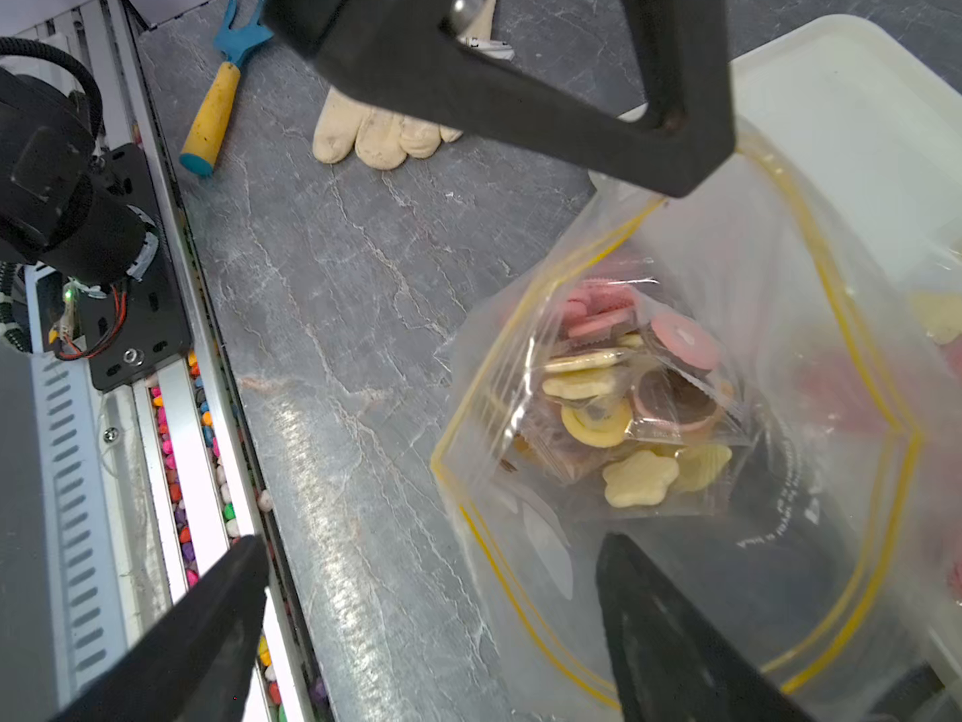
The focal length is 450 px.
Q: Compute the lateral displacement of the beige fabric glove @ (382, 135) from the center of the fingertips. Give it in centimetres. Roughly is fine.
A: 4 centimetres to the left
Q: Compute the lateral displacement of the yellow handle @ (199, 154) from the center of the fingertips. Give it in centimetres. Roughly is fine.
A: 19 centimetres to the left
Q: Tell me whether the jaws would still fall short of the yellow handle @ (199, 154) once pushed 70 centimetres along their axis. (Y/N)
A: N
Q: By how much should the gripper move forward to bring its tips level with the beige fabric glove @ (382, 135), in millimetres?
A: 312 millimetres
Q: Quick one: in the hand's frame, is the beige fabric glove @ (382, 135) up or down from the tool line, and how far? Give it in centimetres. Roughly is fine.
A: 4 centimetres up
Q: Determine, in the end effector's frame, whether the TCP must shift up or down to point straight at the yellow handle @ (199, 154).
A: up
